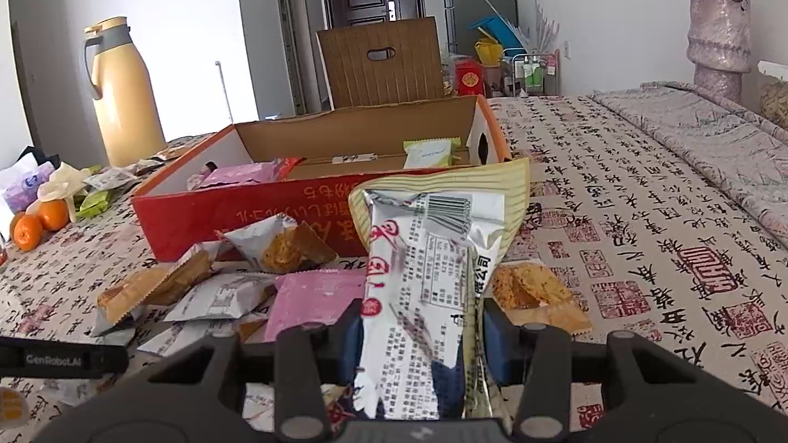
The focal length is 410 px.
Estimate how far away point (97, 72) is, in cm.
56.3
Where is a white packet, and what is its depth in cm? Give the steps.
Pixel: (433, 258)
Edges: (363, 301), (476, 307)
Size in the image = √((476 − 363)² + (307 − 301)²) = 113 px
Physical size ≈ 3.7 cm
Depth = focal length × physical size ÷ size in the image = 410 × 3.7 ÷ 113 = 13.4 cm
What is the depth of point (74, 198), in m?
0.460
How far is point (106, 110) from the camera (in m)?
0.598
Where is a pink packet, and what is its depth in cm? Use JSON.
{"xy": [320, 295], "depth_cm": 23.7}
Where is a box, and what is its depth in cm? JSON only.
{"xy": [177, 218], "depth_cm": 29.6}
